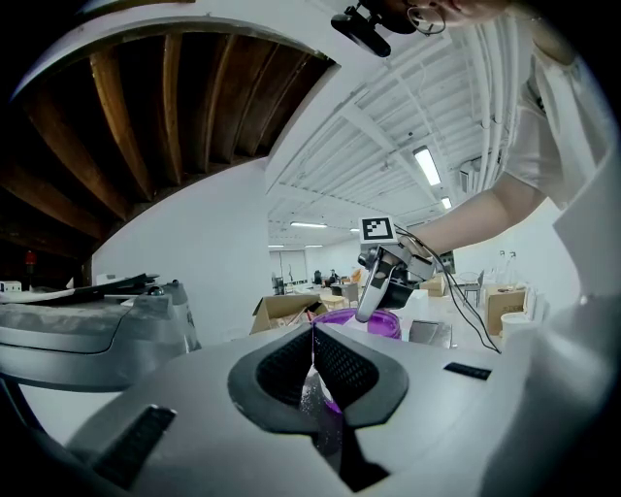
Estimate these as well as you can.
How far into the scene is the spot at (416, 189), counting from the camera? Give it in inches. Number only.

104.3

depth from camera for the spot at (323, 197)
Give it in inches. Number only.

112.4

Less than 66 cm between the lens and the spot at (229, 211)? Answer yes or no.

no

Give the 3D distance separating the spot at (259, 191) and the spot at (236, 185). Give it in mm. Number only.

275

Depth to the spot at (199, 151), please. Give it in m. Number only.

0.841

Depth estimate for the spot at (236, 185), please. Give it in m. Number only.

1.357

